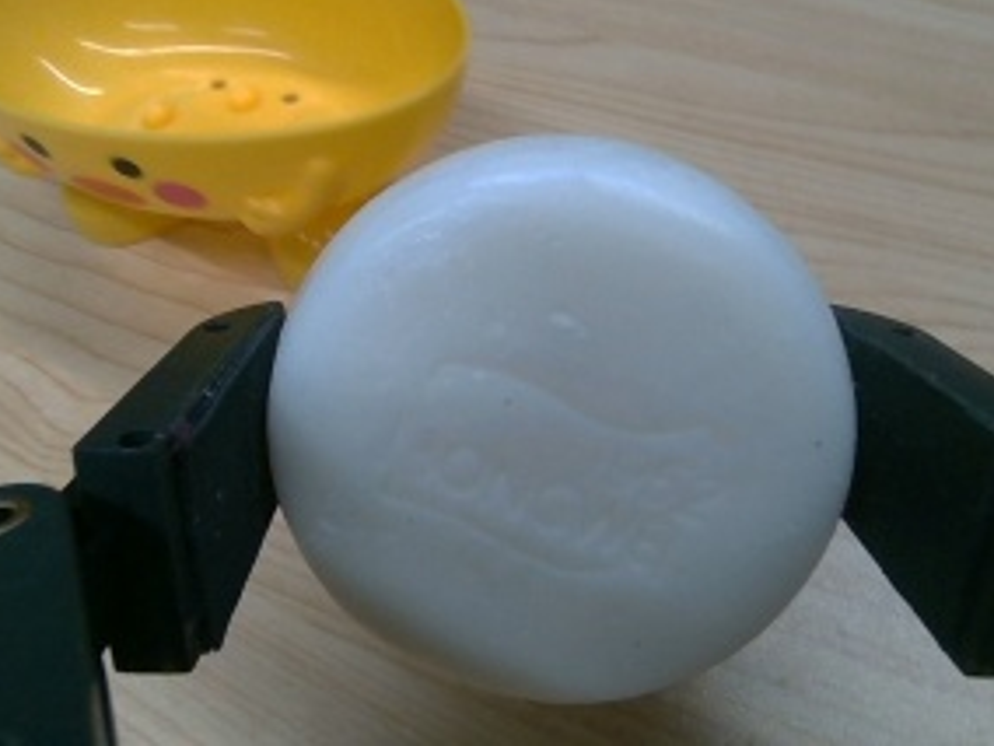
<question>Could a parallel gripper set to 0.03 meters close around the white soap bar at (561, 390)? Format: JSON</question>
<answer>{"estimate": false}</answer>
